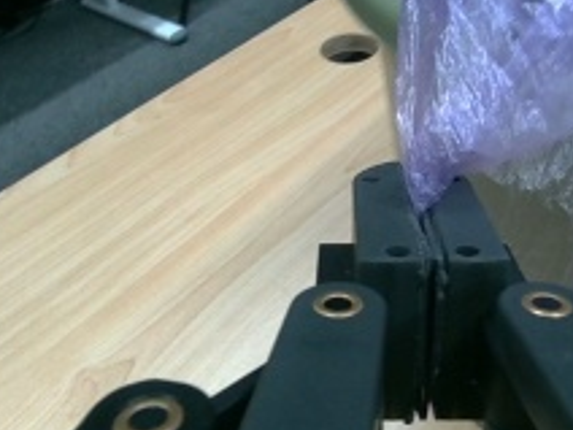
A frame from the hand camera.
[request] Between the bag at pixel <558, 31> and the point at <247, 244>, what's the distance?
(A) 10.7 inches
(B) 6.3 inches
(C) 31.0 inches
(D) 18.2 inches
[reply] (A)
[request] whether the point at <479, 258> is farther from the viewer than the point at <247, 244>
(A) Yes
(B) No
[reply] (B)
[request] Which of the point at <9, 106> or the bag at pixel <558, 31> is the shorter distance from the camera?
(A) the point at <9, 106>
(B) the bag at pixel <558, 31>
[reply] (B)
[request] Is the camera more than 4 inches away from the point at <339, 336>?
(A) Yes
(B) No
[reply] (B)
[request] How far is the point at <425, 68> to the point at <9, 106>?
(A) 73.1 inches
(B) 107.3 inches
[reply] (A)
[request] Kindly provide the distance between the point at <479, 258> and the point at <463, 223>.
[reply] 0.4 inches.
